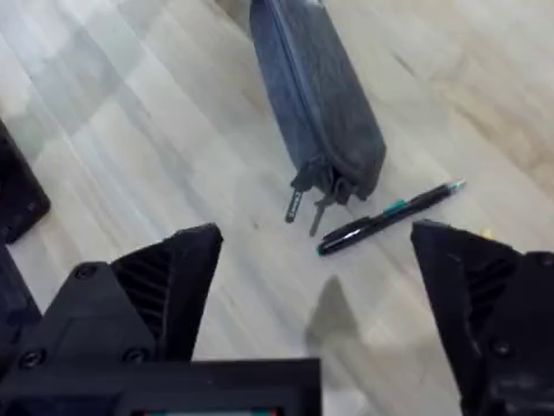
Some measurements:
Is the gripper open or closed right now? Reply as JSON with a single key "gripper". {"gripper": "open"}
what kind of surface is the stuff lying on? Light wood-grain surface
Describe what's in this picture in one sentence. A wrist or gripper camera view shows two black gripper fingers over a pale wood-look surface, with a dark grey-blue zipped pouch and a black pen with teal accents lying on it.
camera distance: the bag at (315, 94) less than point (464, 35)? Yes.
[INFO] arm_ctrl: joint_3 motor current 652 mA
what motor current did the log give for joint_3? 652 mA
